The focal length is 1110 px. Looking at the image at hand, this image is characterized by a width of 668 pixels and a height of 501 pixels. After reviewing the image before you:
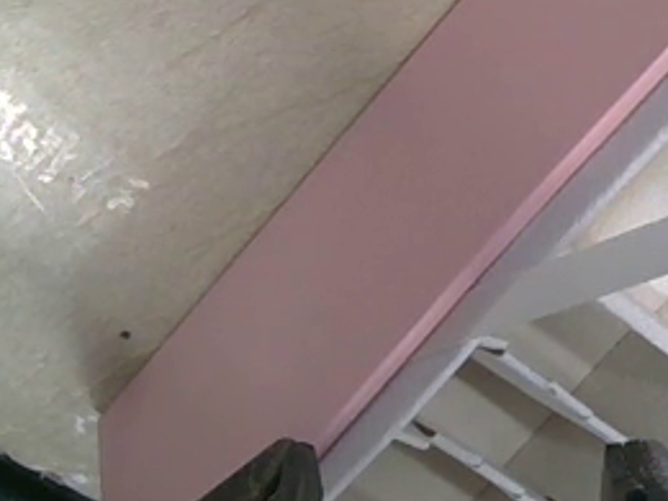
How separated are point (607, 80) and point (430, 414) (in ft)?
0.277

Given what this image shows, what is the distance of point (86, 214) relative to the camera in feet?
0.794

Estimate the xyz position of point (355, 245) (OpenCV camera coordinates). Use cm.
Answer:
(0.5, -0.1, 21.1)

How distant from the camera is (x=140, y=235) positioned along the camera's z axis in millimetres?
247

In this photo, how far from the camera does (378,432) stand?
0.181 metres

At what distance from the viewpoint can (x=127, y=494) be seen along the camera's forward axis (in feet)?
0.758

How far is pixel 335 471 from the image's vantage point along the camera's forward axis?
182mm

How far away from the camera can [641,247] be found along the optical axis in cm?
15.0

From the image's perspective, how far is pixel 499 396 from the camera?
229mm

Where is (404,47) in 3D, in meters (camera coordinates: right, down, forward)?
(0.016, -0.043, 0.239)

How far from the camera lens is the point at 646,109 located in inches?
6.59

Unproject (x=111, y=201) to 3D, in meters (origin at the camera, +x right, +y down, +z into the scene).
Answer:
(-0.045, -0.010, 0.242)

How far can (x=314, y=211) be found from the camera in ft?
0.766
